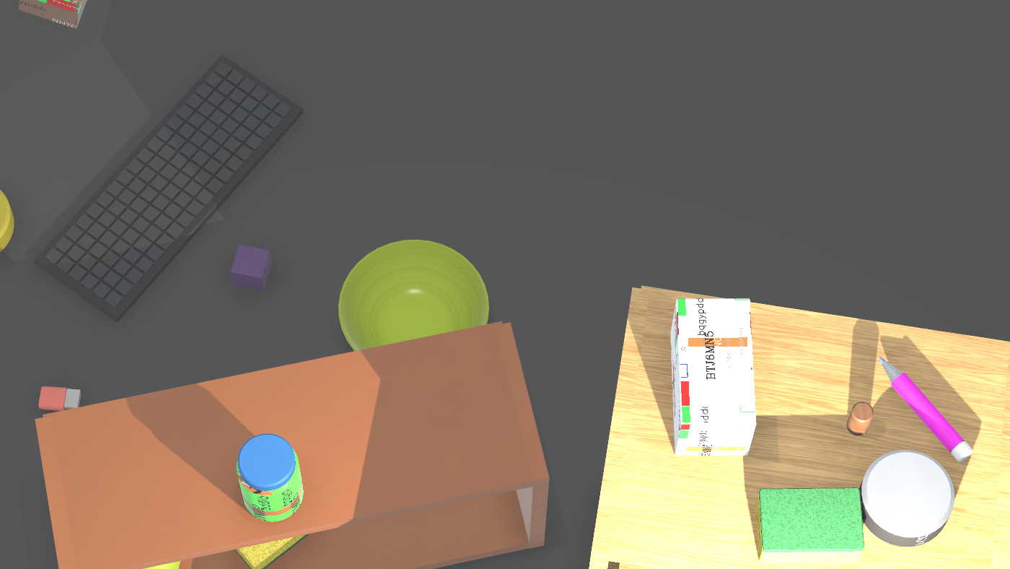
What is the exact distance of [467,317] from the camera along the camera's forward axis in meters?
2.95

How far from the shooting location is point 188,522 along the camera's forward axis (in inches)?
103.44

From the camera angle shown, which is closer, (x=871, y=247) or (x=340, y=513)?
(x=340, y=513)

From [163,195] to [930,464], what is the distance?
1.14 m

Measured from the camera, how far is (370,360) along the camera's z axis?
270.9cm

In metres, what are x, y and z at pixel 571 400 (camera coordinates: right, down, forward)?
(0.079, 0.137, 2.930)

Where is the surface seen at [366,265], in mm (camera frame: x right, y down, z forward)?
(-165, -23, 2951)

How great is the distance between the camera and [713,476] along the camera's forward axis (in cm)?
229.9

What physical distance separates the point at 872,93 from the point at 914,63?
0.234 ft

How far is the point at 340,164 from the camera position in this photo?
10.038 feet

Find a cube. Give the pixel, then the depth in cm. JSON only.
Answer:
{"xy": [251, 267], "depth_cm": 295.7}

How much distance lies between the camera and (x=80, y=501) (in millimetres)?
2636

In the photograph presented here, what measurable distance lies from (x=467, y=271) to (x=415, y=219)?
119 millimetres

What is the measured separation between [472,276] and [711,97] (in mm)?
406

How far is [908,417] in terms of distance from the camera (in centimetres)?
232.6

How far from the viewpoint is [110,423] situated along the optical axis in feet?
8.77

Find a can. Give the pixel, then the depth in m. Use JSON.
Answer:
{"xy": [906, 498], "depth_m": 2.255}

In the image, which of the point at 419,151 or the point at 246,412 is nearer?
the point at 246,412
